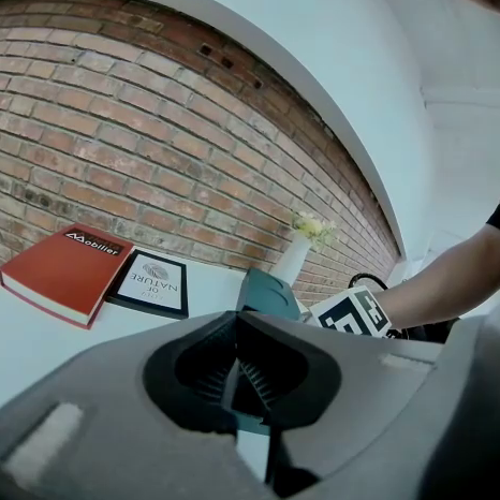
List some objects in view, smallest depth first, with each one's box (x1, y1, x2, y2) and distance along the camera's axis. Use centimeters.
- black framed sign: [105, 250, 189, 319], 32.3 cm
- teal box: [236, 268, 299, 320], 39.2 cm
- yellow flower: [304, 218, 323, 236], 51.2 cm
- white vase: [269, 232, 311, 286], 55.9 cm

